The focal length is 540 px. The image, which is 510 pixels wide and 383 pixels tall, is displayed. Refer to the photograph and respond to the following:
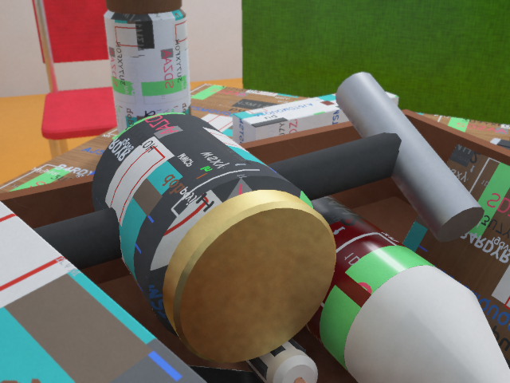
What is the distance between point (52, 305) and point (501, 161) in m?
0.310

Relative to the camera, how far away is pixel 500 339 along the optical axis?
266 millimetres

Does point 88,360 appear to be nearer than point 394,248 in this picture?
Yes

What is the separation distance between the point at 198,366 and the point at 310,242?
0.316 ft

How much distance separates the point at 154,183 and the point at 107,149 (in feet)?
0.191

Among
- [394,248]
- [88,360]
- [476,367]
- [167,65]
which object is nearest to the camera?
[88,360]

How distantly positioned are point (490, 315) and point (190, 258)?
0.536ft

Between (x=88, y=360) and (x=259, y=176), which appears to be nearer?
(x=88, y=360)

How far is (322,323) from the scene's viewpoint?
262 mm

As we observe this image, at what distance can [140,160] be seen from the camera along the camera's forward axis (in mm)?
255

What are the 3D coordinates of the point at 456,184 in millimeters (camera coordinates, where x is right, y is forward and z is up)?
(100, 269, 3)

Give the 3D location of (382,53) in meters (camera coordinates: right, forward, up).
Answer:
(0.187, 0.794, 0.201)

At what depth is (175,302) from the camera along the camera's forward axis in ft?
0.676

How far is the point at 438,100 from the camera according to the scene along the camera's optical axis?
0.788 m

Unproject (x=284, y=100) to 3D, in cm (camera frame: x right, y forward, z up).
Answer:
(3.9, 70.0, 11.7)

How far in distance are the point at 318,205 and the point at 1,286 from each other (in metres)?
0.192

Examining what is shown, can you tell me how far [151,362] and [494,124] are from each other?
59.2 centimetres

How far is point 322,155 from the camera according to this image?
281 mm

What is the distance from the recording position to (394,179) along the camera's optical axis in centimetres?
29.3

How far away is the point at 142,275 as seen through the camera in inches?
8.91

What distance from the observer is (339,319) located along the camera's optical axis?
25.0 cm

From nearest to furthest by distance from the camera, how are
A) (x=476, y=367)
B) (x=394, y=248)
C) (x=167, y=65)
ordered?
(x=476, y=367), (x=394, y=248), (x=167, y=65)

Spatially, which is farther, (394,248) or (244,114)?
(244,114)
